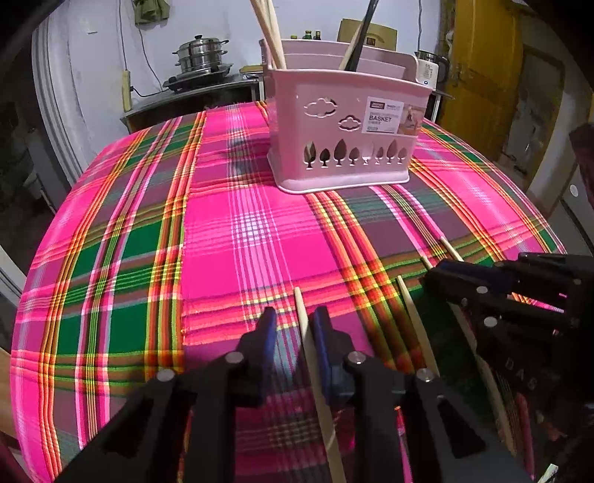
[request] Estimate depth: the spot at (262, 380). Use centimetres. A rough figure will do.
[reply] I'd say 7 cm.
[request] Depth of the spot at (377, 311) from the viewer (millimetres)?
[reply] 129 mm, roughly.
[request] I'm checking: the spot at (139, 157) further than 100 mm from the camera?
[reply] yes
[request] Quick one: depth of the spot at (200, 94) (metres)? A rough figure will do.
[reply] Its depth is about 0.91 m.
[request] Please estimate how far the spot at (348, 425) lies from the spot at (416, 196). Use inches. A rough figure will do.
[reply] Close to 8 in.
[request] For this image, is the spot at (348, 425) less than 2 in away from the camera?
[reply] no
